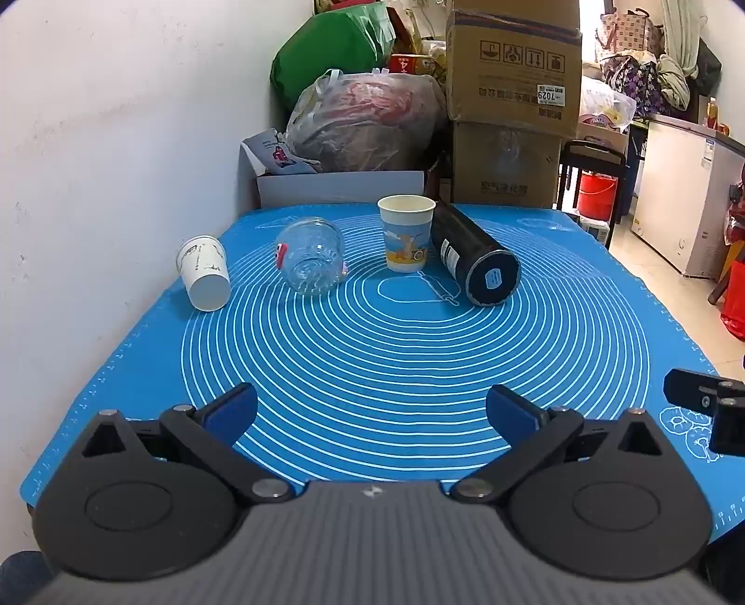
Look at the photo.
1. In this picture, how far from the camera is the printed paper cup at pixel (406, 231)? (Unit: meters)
~0.403 meters
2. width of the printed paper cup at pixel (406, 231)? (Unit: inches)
~2.2 inches
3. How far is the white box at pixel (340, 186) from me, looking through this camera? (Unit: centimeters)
~68.0 centimeters
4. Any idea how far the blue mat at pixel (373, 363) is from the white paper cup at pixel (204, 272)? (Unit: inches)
~8.3 inches
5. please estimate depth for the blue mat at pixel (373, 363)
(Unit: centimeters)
~30.2 centimeters
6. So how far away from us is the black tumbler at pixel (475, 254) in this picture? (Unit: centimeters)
~34.3 centimeters
